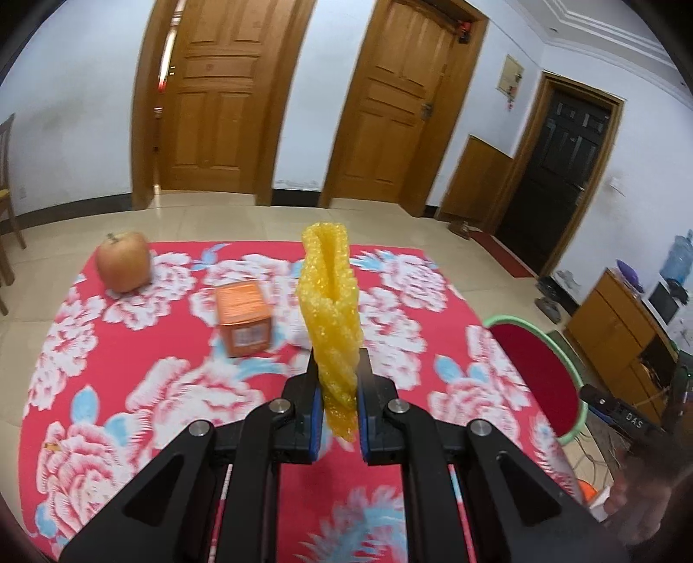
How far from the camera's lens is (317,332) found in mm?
90

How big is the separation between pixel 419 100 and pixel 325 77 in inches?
37.26

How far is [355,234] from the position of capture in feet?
5.573

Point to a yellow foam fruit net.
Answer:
(331, 320)

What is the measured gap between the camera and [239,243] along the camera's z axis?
0.352 meters

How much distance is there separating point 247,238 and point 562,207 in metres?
2.683

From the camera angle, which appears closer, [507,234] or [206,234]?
[206,234]

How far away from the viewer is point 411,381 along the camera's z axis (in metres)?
0.243

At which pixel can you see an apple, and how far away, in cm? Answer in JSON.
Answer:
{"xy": [123, 267], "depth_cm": 20.1}

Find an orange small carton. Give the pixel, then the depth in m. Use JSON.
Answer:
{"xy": [245, 319], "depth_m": 0.198}

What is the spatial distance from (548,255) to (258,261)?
2.707m

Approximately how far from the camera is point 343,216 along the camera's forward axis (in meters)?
1.874

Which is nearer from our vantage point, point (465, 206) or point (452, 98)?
point (452, 98)

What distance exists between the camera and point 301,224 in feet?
5.315

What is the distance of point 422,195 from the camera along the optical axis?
217.3cm

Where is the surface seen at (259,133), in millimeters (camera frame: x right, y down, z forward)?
(-573, -1045, 1537)

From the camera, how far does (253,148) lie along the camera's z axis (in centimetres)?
159.7

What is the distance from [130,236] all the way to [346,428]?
27.5cm

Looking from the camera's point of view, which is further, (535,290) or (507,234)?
(507,234)

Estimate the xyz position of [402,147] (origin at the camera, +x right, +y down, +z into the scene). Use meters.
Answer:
(0.505, -1.209, 2.042)
